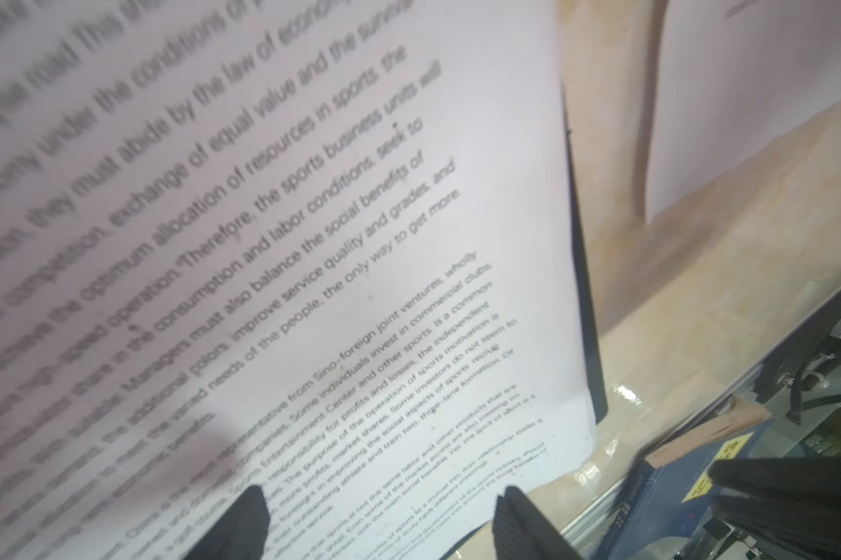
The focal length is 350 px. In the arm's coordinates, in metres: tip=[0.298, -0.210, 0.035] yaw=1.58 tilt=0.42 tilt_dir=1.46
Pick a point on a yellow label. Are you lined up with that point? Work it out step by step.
Yellow label: at (731, 447)
Spot straight below the gripper: (345, 435)
Offset right in the image ~ 0.340 m
Offset up in the image ~ -0.153 m
Image right, in the arm's axes = (cos(yaw), sin(yaw)) = (cos(1.58), sin(1.58)) = (-0.009, 1.000)
Image up, in the arm's axes = (-sin(yaw), cos(yaw)) = (-1.000, -0.009)
Move = offset right * image right + offset up * image up = 0.340 * (-0.009, 1.000) + (-0.153) * (-1.000, -0.009) = (0.150, 0.341) m
Goal = tip + move = (0.298, -0.210) + (0.150, 0.341) = (0.448, 0.131) m
Length of the move = sqrt(0.150**2 + 0.341**2) = 0.373 m
Lined up (within 0.02 m)? 0.373 >= 0.02, so no
